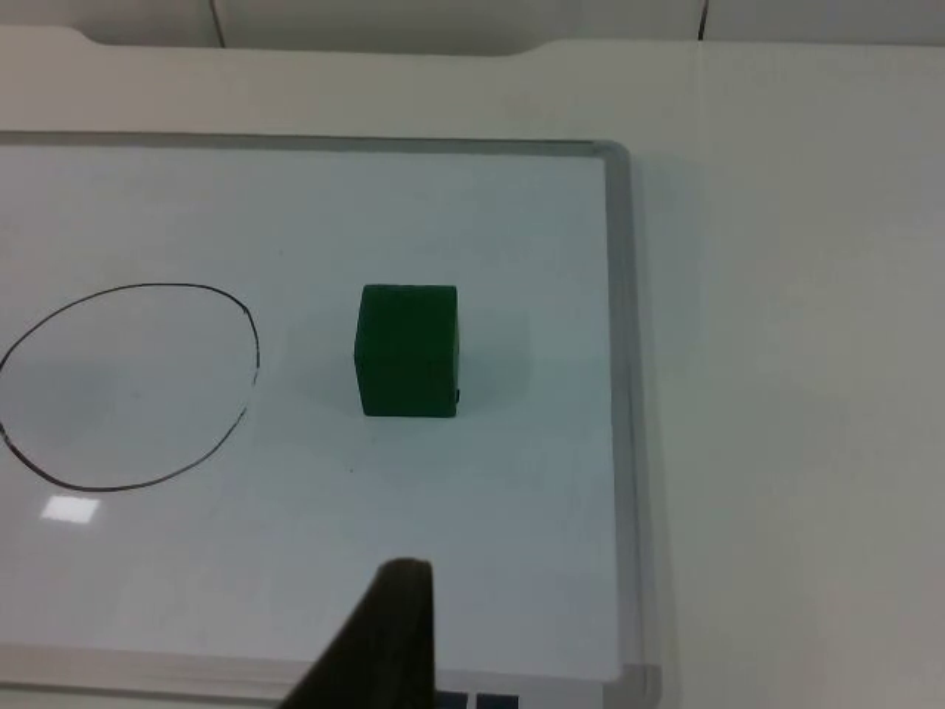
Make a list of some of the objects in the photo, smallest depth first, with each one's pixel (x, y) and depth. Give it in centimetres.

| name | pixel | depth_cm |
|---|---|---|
| green cube | [406, 344] | 43.1 |
| whiteboard | [200, 471] | 45.3 |

